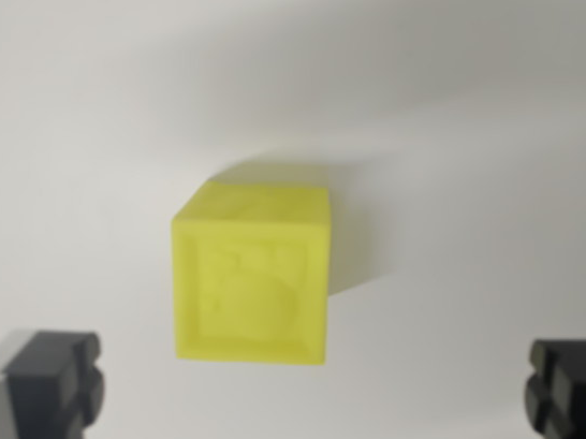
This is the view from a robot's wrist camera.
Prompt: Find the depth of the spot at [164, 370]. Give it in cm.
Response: I'd estimate 26.5 cm.

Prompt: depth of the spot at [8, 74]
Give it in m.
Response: Estimated at 0.226 m.

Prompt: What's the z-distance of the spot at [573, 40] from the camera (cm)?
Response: Roughly 20.7 cm.

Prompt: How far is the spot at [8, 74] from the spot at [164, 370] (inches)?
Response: Looks like 5.8 in.

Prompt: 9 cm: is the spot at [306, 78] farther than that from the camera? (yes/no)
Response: Yes

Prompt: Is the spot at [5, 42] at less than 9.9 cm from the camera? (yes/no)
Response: No

